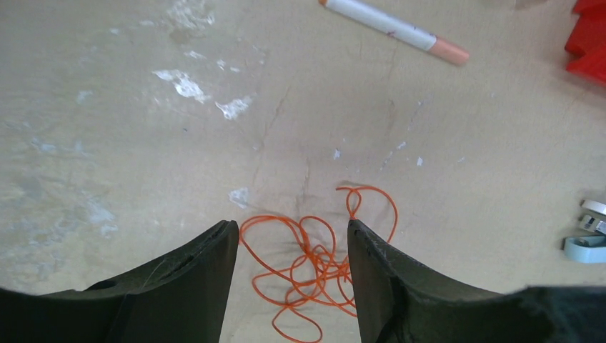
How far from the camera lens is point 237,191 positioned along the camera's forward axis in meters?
0.247

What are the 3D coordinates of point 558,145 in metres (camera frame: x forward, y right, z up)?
(0.269, 0.222, 0.026)

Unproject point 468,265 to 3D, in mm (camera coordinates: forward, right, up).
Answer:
(285, 150, -85)

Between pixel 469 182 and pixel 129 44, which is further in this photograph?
pixel 469 182

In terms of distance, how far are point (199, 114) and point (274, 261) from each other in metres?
0.134

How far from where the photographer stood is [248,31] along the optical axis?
8.78 inches

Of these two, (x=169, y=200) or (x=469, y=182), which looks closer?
(x=169, y=200)

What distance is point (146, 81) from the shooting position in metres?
0.223

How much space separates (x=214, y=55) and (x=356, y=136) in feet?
0.406

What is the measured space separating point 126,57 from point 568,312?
0.262m

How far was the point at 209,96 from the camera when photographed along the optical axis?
23.0 cm

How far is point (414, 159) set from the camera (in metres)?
0.257

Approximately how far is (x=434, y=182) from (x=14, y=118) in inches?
12.83

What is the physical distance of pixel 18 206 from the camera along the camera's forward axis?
23.1cm

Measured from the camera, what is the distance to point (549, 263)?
294 millimetres

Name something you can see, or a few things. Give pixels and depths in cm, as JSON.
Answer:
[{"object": "pen", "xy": [394, 30], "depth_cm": 22.7}, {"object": "bench", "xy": [143, 143], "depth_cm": 23.1}]

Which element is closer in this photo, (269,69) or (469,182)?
(269,69)

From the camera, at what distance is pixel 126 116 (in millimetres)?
226
